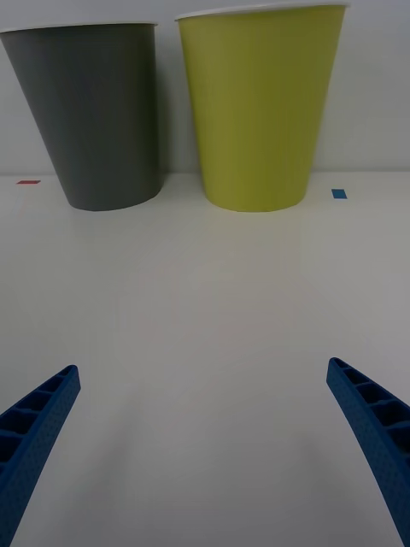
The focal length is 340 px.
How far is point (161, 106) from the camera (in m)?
0.571
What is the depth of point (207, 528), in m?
0.169
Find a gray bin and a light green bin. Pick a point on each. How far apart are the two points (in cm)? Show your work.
Gray bin: at (96, 120), depth: about 43.2 cm
Light green bin: at (259, 112), depth: about 39.1 cm
Offset across the image: about 20.5 cm
Depth offset = 43.2 - 39.1 = 4.1 cm
Straight-line distance = sqrt(offset across the image^2 + depth offset^2) = sqrt(20.5^2 + 4.1^2) = 20.9 cm
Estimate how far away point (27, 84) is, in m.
0.416
